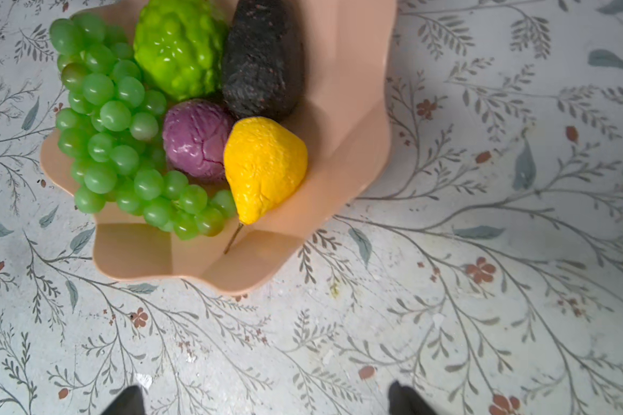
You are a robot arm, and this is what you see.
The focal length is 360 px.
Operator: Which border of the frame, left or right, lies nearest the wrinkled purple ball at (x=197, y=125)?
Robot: left
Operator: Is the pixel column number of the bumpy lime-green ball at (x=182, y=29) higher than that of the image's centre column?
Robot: no
